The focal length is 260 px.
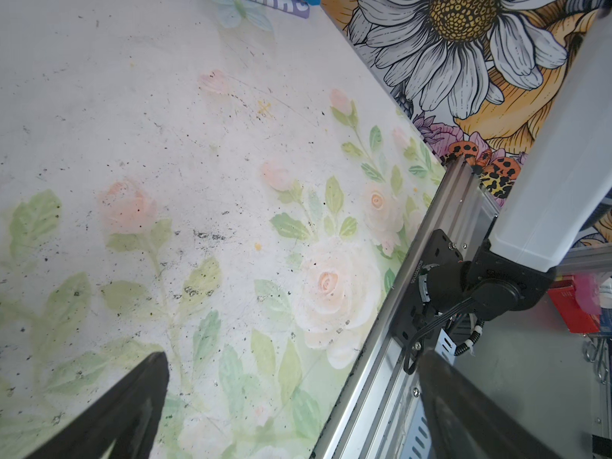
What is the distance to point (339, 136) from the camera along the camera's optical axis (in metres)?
0.390

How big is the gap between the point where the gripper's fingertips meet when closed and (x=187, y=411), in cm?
18.0

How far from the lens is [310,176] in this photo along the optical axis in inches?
13.55

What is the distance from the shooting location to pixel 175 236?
0.243 meters

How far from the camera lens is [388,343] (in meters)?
0.340

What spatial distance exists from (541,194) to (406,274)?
0.184 metres

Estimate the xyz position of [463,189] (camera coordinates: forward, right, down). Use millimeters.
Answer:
(530, 316, -76)

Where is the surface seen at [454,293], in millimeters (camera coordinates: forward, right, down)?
(333, 185, 74)

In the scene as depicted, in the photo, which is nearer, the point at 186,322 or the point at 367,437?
the point at 186,322

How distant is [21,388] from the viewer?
172mm

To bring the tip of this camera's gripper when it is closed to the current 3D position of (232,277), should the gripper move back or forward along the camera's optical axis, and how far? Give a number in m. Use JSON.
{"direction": "forward", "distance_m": 0.165}

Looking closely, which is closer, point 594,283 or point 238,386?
point 238,386

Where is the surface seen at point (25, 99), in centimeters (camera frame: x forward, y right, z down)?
(20.8, -24.3, -10.5)

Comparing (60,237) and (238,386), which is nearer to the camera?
(60,237)

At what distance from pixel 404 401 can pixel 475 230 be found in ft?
1.104

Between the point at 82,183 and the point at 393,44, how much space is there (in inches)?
21.84

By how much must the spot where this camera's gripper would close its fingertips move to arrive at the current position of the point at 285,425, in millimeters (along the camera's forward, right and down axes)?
(158, -16, 128)

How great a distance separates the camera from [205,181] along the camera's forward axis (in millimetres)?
270

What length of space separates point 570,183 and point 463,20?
14.09 inches

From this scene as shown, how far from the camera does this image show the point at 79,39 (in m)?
0.241

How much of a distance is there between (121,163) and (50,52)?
117 mm

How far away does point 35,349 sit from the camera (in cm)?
17.9

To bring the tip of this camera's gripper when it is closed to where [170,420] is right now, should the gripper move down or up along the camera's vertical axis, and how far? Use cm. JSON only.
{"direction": "down", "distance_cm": 9.7}

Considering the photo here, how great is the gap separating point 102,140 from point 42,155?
0.045 metres

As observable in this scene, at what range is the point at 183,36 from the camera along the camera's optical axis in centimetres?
30.0

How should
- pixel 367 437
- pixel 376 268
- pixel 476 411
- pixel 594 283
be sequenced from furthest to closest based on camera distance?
pixel 594 283, pixel 376 268, pixel 367 437, pixel 476 411

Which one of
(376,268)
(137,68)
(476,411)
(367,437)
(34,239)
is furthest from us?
(376,268)
